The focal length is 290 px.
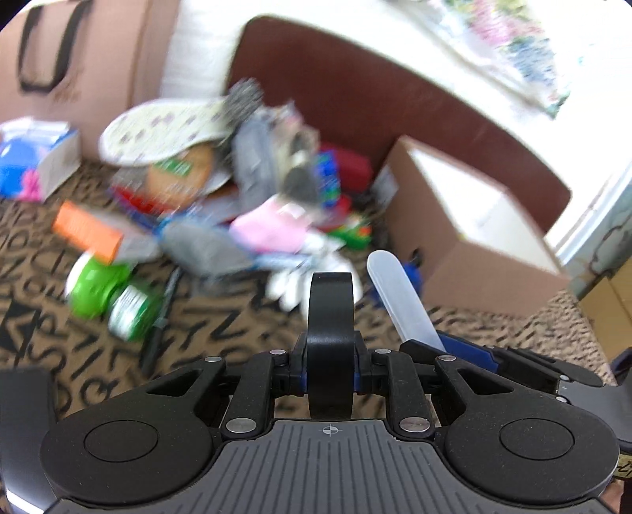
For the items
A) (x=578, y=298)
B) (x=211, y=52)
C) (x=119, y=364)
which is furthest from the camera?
(x=578, y=298)

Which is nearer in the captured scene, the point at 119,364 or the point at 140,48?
the point at 119,364

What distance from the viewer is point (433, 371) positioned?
0.305 ft

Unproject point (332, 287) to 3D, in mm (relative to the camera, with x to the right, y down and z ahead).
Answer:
(2, 8, 125)

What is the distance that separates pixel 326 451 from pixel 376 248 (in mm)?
366

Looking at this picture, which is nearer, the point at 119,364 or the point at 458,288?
the point at 119,364

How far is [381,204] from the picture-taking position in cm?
48.7

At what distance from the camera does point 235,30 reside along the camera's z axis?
1.057 feet

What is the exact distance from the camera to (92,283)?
0.17m

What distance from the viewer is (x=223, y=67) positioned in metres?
0.36

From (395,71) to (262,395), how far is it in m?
0.49

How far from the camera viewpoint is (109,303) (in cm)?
17.9

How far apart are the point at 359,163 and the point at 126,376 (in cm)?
39.2

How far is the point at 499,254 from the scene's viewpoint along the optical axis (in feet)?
1.01

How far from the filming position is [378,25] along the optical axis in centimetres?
34.5

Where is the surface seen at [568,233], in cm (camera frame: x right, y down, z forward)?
(83.6, -12.4, 76.5)

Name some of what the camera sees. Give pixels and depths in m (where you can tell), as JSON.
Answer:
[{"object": "dark headboard", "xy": [356, 103], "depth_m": 0.425}, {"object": "floral insole", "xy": [158, 135], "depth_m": 0.265}, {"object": "orange box", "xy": [87, 231], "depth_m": 0.154}, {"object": "black marker", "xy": [158, 328], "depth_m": 0.212}, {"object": "black tape roll", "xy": [331, 316]}]

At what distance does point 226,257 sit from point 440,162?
0.44m
